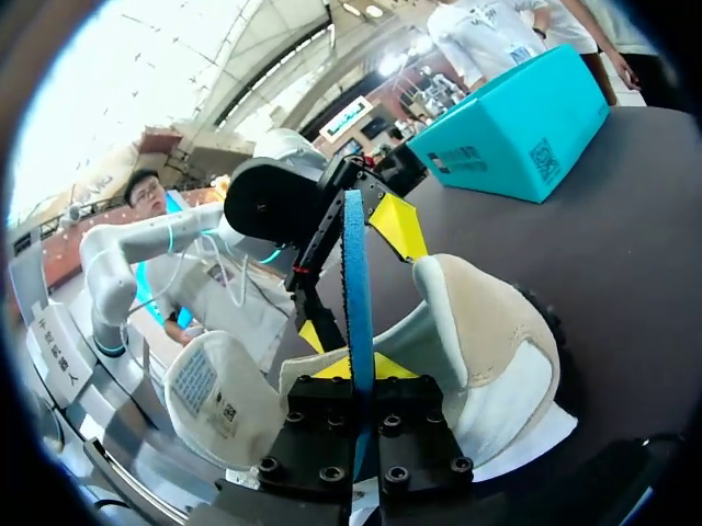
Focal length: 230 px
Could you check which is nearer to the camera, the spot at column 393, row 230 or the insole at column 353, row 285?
The insole at column 353, row 285.
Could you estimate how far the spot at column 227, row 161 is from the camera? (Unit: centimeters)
533.7 cm.
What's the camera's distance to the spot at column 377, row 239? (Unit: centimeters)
63.2 cm.
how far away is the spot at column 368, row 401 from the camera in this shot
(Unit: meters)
0.079 m.
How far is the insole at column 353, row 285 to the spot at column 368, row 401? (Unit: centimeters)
4.6 cm.
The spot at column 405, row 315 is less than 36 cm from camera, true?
Yes.
